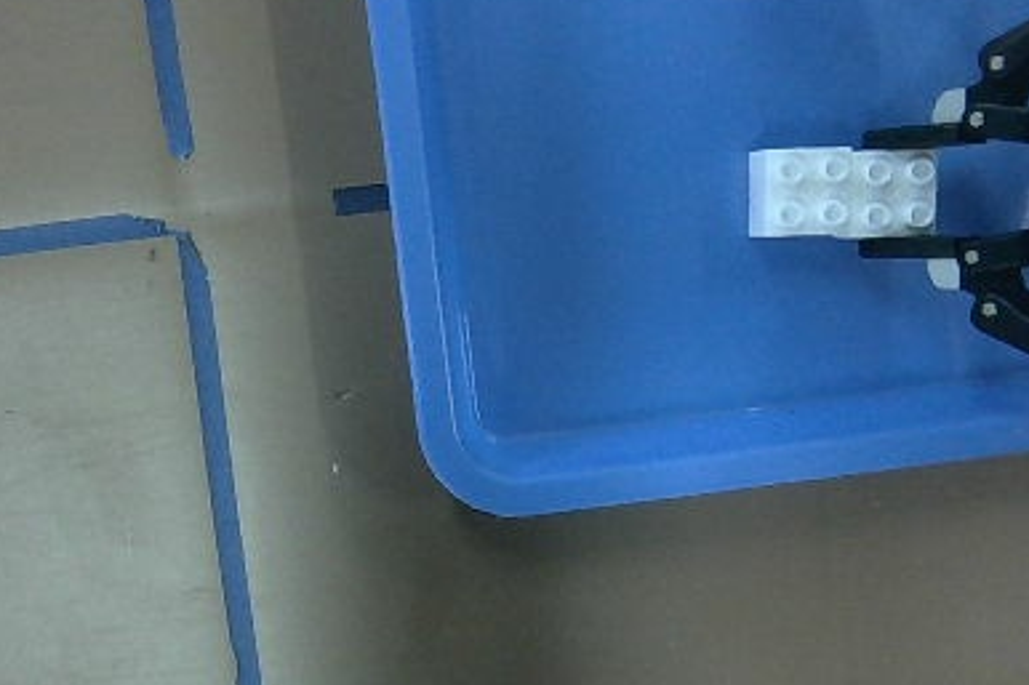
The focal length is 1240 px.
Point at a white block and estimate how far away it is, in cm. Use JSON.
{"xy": [843, 193], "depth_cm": 45.5}
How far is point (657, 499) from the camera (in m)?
0.490
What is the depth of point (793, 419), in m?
0.476
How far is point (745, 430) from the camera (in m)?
0.475
